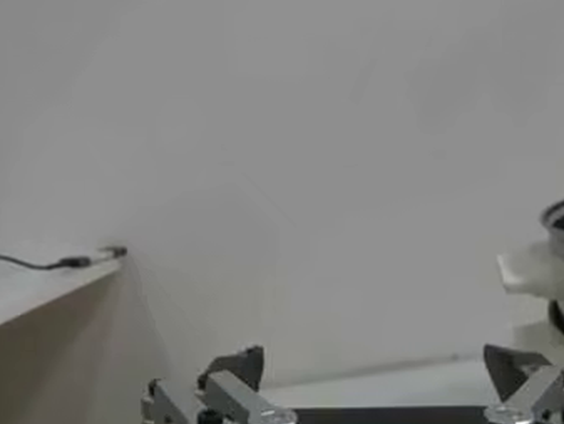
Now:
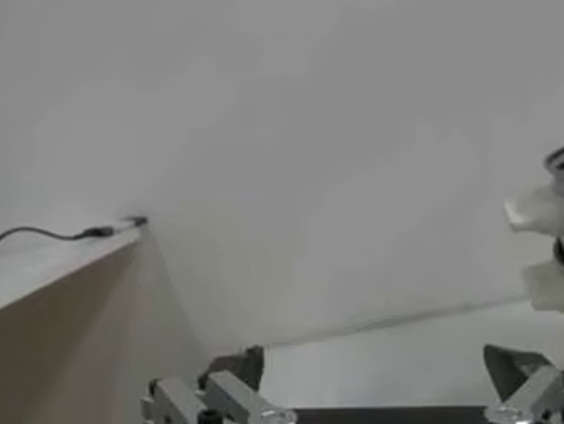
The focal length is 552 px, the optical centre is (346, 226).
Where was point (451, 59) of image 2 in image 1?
[446, 102]
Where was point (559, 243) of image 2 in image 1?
[555, 307]
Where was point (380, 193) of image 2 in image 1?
[369, 235]
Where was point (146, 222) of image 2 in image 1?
[126, 252]
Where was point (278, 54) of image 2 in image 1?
[271, 88]
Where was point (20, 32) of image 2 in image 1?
[9, 53]
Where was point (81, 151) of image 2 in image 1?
[63, 177]
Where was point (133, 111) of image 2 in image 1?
[119, 138]
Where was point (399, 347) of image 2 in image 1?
[382, 397]
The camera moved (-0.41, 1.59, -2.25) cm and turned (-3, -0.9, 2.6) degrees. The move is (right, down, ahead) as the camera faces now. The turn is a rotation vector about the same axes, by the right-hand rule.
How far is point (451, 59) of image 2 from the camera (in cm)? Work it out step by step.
Same point in image 1: (446, 102)
Lens distortion: small
Without the rotation = (446, 102) rotated by (3, 0.9, -2.6) degrees = (450, 66)
Shift in y = 66 - 59 = 7 px, too small to triangulate
Depth by eye ~ 68.9 cm
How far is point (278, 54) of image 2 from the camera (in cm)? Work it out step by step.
Same point in image 1: (271, 88)
Lens distortion: small
Without the rotation = (271, 88) rotated by (3, 0.9, -2.6) degrees = (272, 61)
Shift in y = 61 - 54 = 7 px, too small to triangulate
Depth by eye ~ 71.0 cm
